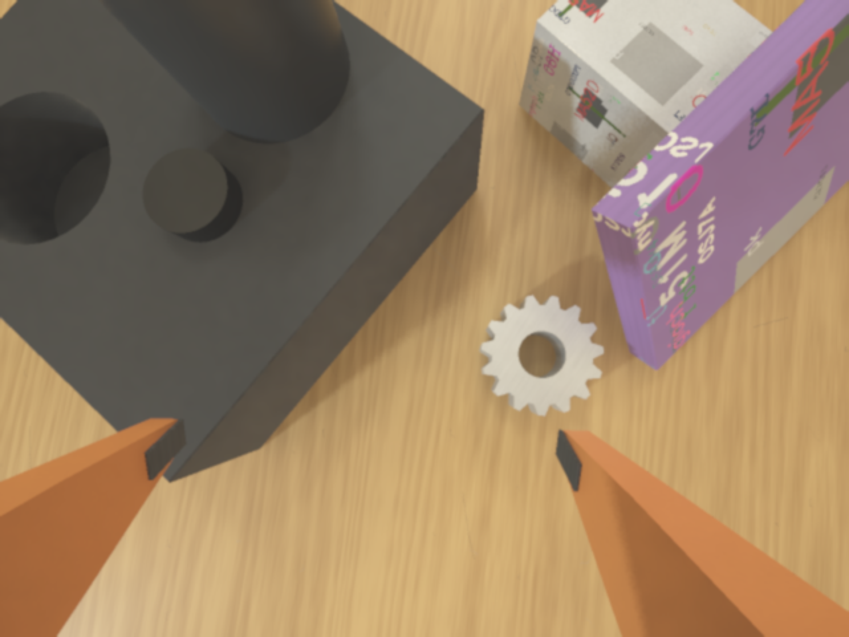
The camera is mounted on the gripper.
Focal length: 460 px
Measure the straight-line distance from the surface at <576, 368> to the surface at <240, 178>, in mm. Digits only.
119

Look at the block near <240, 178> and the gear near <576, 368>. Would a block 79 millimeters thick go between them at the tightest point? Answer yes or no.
No.

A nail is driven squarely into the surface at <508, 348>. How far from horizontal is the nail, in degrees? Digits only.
90

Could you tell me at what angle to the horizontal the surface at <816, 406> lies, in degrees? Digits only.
0

